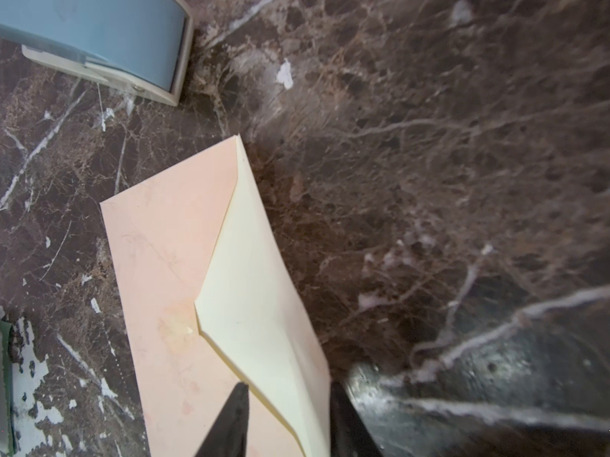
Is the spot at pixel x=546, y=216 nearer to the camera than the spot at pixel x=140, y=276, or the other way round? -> The spot at pixel x=546, y=216, it seems.
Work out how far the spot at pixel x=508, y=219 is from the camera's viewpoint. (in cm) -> Close to 9.5 centimetres.
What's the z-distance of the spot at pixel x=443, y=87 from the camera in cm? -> Looks like 9.8 centimetres.
